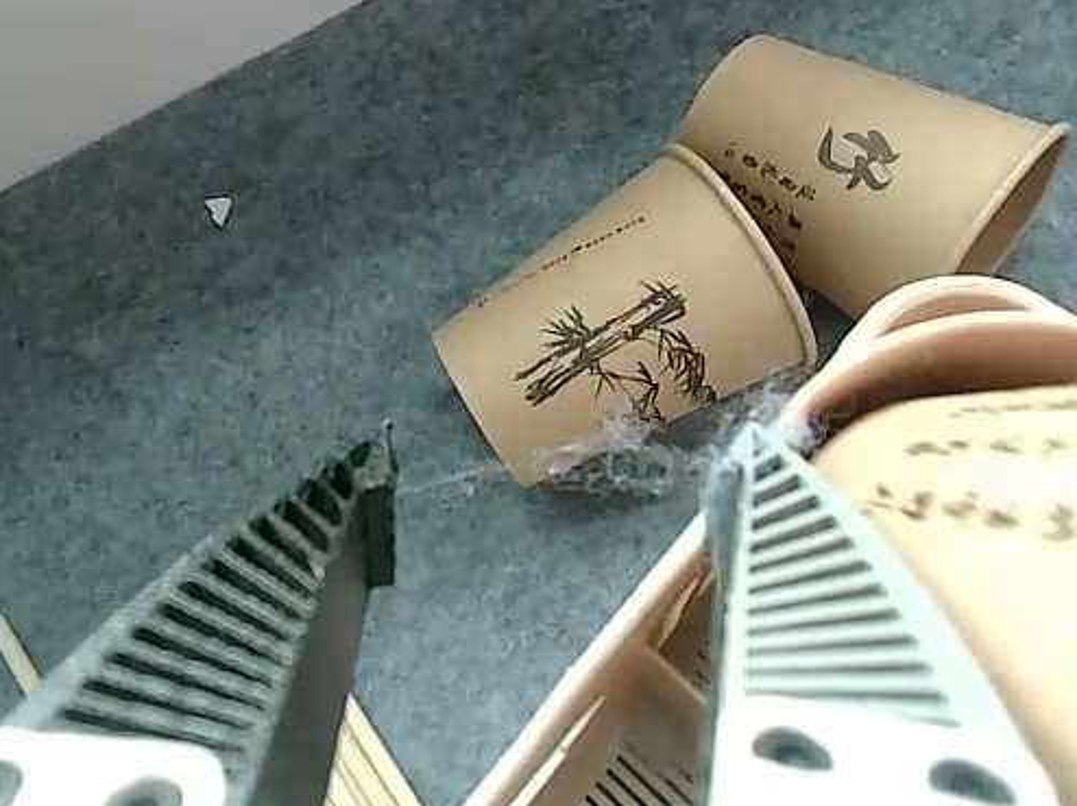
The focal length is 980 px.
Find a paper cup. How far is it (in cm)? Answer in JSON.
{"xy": [881, 181], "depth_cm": 25.4}
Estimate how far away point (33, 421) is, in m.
0.34
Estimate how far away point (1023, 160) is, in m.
0.24
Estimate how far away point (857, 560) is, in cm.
9.8
